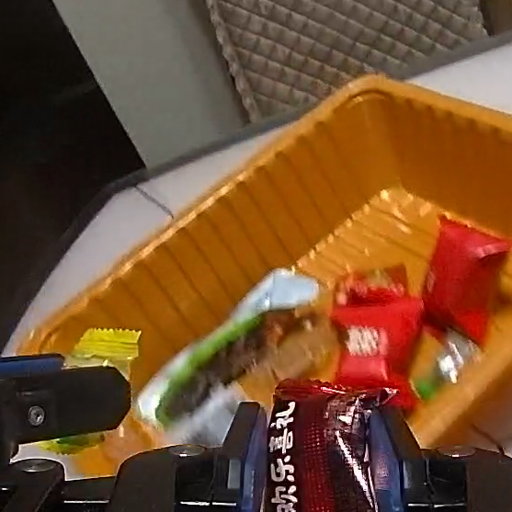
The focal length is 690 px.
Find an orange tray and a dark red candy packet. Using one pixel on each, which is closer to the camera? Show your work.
Orange tray: pixel (352, 187), depth ≈ 43.3 cm
Dark red candy packet: pixel (469, 256), depth ≈ 32.1 cm
Compare the depths: 32.1 < 43.3
Closer to the camera: dark red candy packet
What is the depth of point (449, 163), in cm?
39.3
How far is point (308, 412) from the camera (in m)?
0.126
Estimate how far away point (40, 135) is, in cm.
272.3
